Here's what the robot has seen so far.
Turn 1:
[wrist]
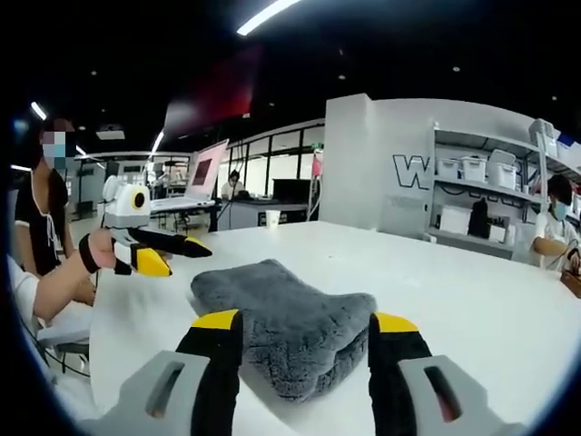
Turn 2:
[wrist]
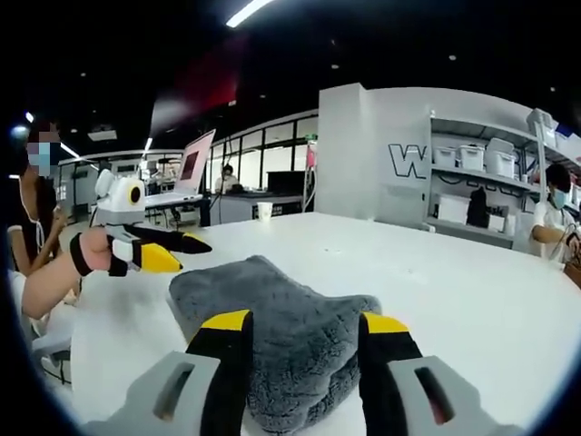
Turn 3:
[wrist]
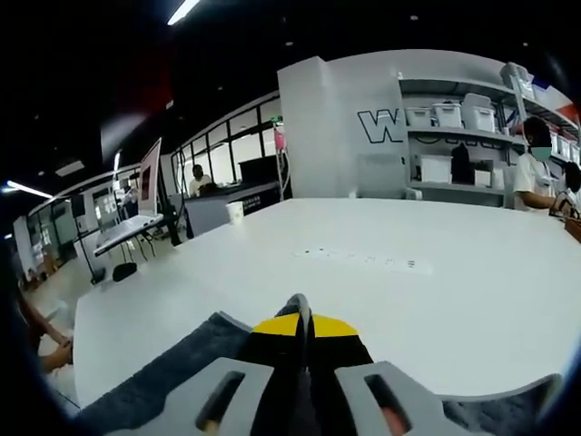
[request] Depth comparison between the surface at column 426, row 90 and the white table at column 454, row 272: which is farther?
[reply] The surface at column 426, row 90.
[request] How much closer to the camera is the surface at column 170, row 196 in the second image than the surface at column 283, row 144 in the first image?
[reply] 12.0 feet.
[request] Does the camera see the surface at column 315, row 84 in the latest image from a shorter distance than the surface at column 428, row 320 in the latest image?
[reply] No.
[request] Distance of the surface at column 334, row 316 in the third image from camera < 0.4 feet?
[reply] No.
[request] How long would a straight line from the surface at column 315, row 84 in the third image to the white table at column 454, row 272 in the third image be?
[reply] 8.9 feet.
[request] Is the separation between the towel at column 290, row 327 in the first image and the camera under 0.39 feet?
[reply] No.
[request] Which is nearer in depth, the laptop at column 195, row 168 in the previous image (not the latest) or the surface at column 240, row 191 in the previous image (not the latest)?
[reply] The laptop at column 195, row 168 in the previous image (not the latest).
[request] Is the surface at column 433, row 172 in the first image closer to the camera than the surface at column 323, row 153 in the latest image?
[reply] Yes.
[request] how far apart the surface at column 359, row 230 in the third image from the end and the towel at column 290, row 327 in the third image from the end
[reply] 3.2 feet.
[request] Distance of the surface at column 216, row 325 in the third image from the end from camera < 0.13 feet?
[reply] No.
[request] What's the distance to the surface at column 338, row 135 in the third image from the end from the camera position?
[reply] 8.6 feet.
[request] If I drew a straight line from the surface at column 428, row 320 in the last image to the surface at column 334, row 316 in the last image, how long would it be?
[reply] 0.4 feet.
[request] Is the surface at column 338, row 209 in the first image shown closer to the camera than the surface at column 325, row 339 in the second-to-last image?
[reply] No.
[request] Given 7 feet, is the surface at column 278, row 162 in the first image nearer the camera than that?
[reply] No.
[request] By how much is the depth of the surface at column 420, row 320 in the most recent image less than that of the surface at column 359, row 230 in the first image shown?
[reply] 2.9 feet.
